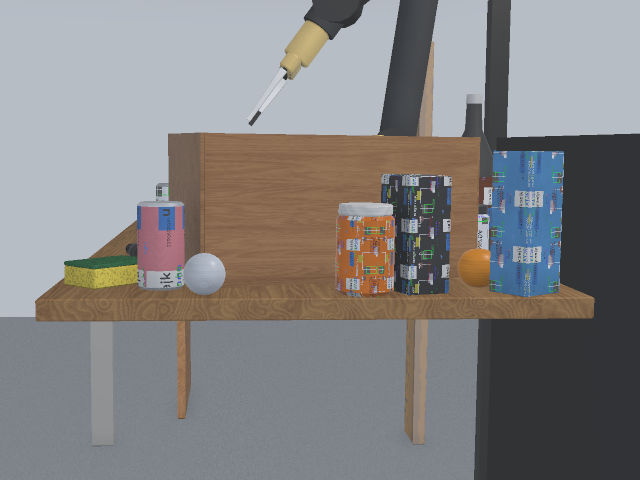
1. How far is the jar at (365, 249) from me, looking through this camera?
1.27 meters
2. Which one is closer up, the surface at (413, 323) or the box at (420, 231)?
The box at (420, 231)
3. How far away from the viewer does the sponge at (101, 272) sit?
1.32 meters
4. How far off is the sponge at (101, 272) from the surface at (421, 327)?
2.22 meters
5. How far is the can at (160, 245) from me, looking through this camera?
1.31 meters
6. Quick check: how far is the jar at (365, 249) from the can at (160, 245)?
0.28 meters
